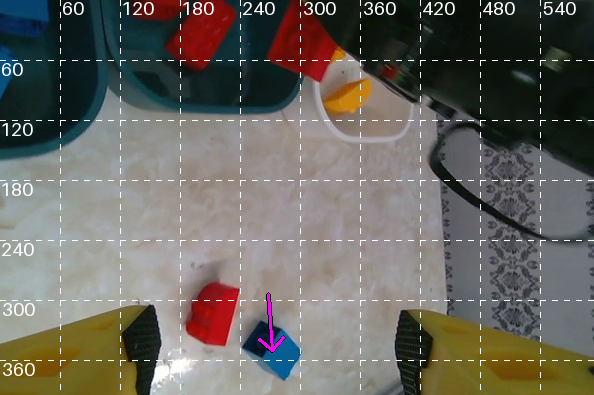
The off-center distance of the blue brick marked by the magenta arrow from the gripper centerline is 0.5 centimeters left.
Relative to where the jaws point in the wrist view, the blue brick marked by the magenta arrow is 20.8 centimeters down.
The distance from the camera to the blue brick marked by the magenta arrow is 34.0 centimeters.
